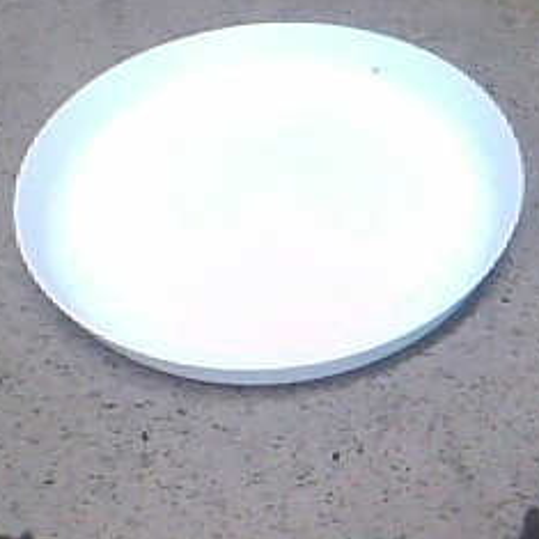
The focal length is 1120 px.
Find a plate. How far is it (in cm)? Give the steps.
Pixel: (269, 200)
Endpoints: (14, 204), (519, 204)
Span in pixels = 519 - 14 = 505 px
Real span: about 18.0 cm
Distance = focal length * real span / span in pixels = 1120 * 18.0 / 505 = 39.9 cm
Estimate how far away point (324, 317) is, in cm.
38.0
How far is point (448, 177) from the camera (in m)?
0.42
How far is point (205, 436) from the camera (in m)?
0.36
